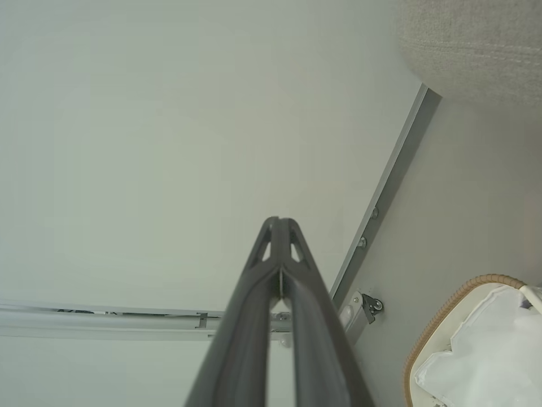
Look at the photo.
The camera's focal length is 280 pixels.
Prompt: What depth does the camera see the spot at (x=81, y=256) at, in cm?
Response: 71.5 cm from the camera.

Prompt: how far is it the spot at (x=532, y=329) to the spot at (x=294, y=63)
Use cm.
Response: It's about 57.9 cm.

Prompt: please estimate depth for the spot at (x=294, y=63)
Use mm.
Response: About 552 mm from the camera.

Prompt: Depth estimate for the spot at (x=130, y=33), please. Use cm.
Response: About 49.5 cm from the camera.

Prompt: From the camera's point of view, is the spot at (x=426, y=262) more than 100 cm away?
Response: No.

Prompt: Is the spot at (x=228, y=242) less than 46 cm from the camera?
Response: No.

